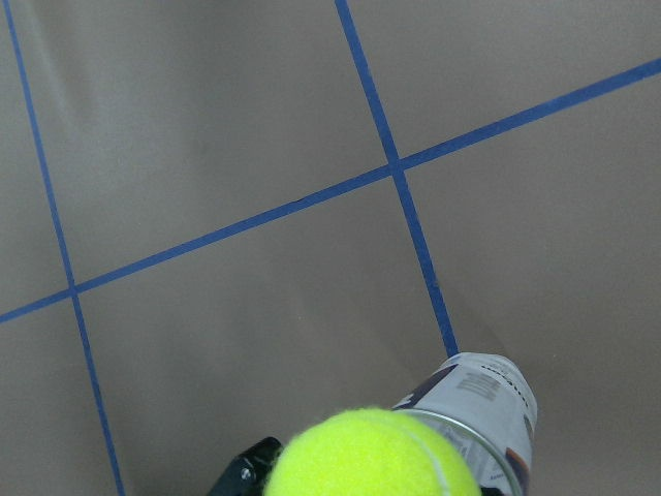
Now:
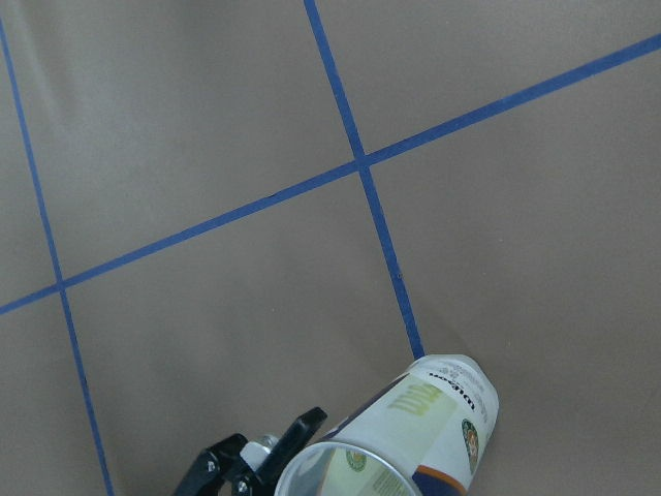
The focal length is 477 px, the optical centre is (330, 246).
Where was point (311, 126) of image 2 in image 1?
[342, 128]
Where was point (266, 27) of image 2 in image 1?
[295, 25]
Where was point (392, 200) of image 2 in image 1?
[428, 206]
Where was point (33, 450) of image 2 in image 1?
[42, 460]
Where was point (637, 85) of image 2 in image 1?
out of view
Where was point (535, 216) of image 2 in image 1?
[581, 224]
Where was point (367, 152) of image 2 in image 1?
[401, 156]
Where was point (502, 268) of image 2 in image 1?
[545, 277]
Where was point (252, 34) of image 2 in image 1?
[279, 32]
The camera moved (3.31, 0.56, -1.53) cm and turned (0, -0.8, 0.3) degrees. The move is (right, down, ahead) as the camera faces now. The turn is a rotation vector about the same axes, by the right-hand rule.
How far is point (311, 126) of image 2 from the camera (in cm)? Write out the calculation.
In image 1: (342, 128)
Lens distortion: small
Without the rotation = (342, 128) rotated by (0, 0.8, -0.3) degrees = (348, 128)
Shift in x = 348 − 311 = 37 px
Pixels from centre = 348 − 330 = 18 px
Depth = (focal length × move right − pixels from centre × move ahead) / shift = (477 × 3.31 − 18 × (-1.53)) / 37 = (1578.87 − (-27.54)) / 37 = 1606.41 / 37 = 43.4 cm
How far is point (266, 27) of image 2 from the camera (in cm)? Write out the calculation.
In image 1: (295, 25)
Lens distortion: small
Without the rotation = (295, 25) rotated by (0, 0.8, -0.3) degrees = (301, 25)
Shift in x = 301 − 266 = 35 px
Pixels from centre = 301 − 330 = -29 px
Depth = (focal length × move right − pixels from centre × move ahead) / shift = (477 × 3.31 − (-29) × (-1.53)) / 35 = (1578.87 − 44.37) / 35 = 1534.5 / 35 = 43.8 cm
